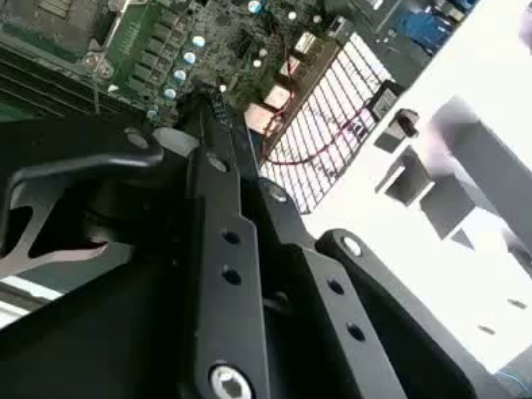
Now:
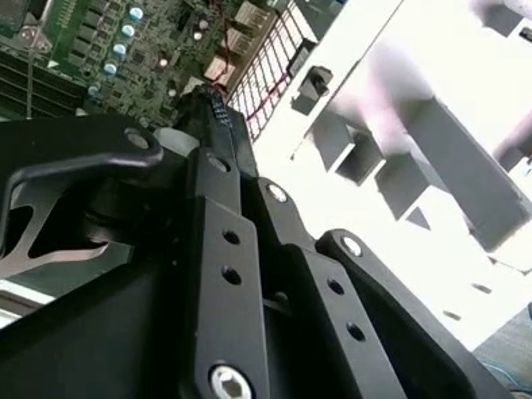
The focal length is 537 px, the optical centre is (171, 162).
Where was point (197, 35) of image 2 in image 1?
[257, 63]
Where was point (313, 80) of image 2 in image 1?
[401, 121]
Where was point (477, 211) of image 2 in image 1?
[528, 234]
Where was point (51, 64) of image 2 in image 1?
[112, 88]
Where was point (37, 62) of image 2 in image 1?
[98, 87]
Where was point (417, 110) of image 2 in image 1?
[462, 133]
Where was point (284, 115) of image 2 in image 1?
[369, 152]
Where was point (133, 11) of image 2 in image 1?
[195, 39]
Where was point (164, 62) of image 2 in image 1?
[222, 88]
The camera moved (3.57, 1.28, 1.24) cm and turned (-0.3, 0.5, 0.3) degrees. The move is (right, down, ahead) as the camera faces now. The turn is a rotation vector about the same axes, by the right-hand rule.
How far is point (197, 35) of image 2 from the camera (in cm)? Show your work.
Same point in image 1: (257, 63)
Lens distortion: small
Corrected for the turn = (257, 63) rotated by (0.3, -0.5, -0.3) degrees = (252, 60)
Parallax in x = 252 - 197 = 55 px
Pixels from centre = 252 - 171 = 81 px
Depth = (focal length × move right - pixels from centre × move ahead) / parallax = (537 × 3.57 - 81 × 1.24) / 55 = (1917.09 - 100.44) / 55 = 1816.65 / 55 = 33.0 cm
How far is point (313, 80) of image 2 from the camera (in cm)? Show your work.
Same point in image 1: (401, 121)
Lens distortion: small
Corrected for the turn = (401, 121) rotated by (0.3, -0.5, -0.3) degrees = (395, 117)
Parallax in x = 395 - 313 = 82 px
Pixels from centre = 395 - 171 = 224 px
Depth = (focal length × move right - pixels from centre × move ahead) / parallax = (537 × 3.57 - 224 × 1.24) / 82 = (1917.09 - 277.76) / 82 = 1639.33 / 82 = 20.0 cm
